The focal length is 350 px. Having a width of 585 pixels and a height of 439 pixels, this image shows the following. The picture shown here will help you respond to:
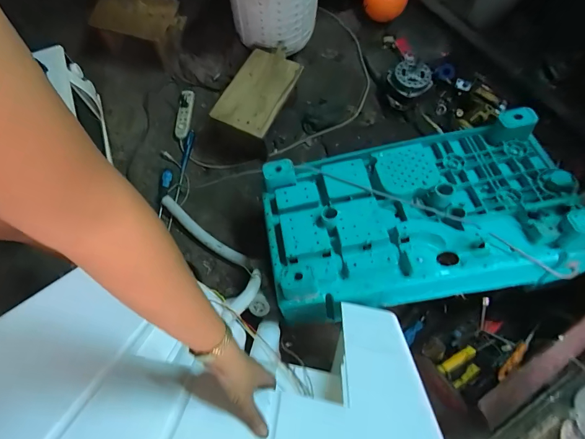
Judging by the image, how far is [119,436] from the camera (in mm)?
398

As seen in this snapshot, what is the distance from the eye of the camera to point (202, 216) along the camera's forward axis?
1077mm

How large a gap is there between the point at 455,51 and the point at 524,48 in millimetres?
207

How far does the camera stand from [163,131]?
4.033 ft

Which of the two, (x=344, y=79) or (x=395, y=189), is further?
(x=344, y=79)

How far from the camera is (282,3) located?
1.037 meters

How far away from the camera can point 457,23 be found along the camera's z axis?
1.383 m

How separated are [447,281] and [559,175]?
35.2 centimetres

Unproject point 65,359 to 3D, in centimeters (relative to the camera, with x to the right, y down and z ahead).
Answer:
(-33.6, 20.7, 48.8)

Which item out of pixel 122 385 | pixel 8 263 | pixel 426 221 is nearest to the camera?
pixel 122 385

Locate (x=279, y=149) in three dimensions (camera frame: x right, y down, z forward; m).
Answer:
(-0.051, -0.243, 1.217)

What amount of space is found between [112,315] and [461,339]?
83.2 centimetres

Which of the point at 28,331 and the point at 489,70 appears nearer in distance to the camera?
the point at 28,331

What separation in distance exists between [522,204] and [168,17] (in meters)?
1.205

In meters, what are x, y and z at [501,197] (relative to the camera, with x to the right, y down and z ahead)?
(0.469, -0.050, 0.856)

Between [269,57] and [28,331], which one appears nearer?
[28,331]

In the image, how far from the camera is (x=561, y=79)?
1.227 metres

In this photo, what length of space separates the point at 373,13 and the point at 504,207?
38.24 inches

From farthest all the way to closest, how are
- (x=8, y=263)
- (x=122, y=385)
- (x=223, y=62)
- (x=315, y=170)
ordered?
(x=223, y=62) → (x=8, y=263) → (x=315, y=170) → (x=122, y=385)

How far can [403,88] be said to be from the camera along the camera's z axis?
3.840ft

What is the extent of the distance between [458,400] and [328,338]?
0.360m

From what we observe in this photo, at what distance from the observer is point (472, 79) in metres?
1.333

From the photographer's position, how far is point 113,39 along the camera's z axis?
4.097ft
